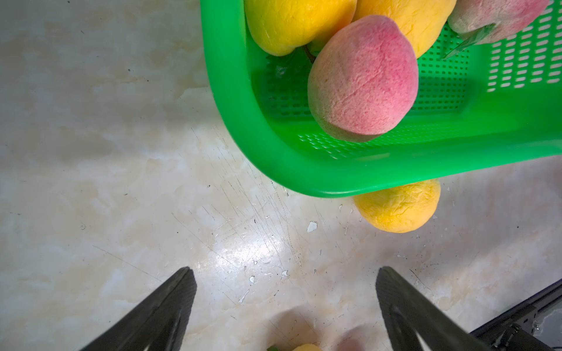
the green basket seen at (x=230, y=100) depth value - 81 millimeters.
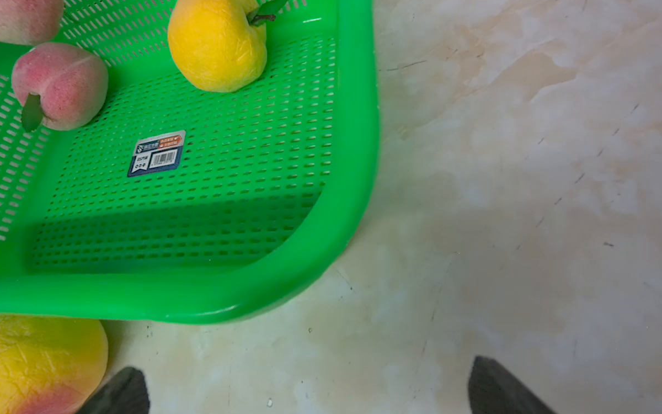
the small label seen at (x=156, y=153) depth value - 302 millimeters.
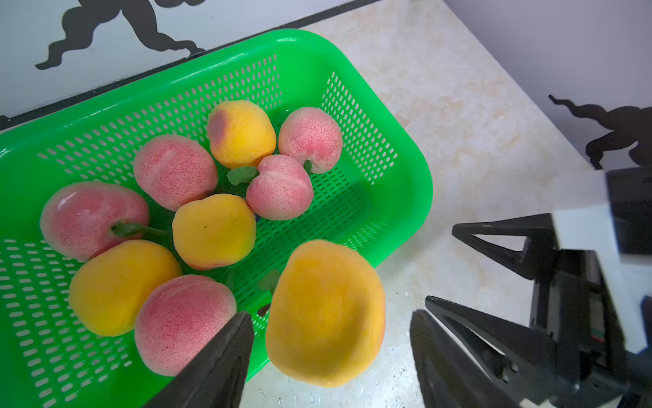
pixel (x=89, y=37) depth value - 290 millimeters.
